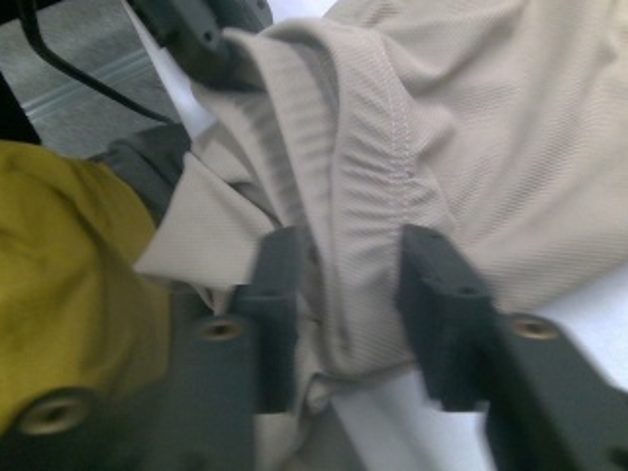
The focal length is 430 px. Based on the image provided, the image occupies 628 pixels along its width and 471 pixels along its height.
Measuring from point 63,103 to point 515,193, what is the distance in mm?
1392

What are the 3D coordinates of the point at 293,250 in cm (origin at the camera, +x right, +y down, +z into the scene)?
(-0.4, 0.3, 8.9)

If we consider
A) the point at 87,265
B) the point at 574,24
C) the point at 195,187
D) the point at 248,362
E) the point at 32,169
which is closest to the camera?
the point at 248,362

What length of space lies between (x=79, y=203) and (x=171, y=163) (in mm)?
64

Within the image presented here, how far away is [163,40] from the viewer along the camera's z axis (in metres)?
0.126

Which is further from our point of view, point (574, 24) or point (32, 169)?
point (32, 169)

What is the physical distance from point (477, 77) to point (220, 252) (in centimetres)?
11.0

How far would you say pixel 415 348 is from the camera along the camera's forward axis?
8.3 centimetres

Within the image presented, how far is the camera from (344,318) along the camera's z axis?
96 mm

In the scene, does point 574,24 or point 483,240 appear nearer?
point 483,240

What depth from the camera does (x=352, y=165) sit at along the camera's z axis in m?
0.109

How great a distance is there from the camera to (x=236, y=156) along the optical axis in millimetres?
126

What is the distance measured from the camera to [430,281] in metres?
0.077

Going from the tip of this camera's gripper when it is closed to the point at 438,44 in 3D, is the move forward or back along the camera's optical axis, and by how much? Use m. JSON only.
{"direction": "forward", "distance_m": 0.048}

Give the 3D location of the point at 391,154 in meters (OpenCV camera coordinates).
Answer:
(0.020, -0.021, 0.112)

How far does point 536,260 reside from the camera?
9.9cm

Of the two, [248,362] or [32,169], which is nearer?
[248,362]

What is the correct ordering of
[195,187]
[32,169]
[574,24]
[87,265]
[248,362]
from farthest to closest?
[32,169] > [87,265] > [574,24] > [195,187] > [248,362]

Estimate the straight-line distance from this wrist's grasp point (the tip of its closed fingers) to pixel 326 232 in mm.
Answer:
14

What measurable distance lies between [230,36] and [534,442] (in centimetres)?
12.2

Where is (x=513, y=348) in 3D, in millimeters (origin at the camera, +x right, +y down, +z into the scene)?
(29, 17, 62)

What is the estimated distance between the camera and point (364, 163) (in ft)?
0.361

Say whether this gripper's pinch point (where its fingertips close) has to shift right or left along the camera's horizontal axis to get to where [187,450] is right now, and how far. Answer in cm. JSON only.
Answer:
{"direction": "left", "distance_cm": 2.2}

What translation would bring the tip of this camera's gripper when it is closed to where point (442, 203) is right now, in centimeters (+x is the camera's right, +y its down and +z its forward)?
(2.7, -1.5, 0.4)

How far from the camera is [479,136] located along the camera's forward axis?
13.3cm

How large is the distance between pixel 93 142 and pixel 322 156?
1.205 meters

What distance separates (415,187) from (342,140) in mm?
23
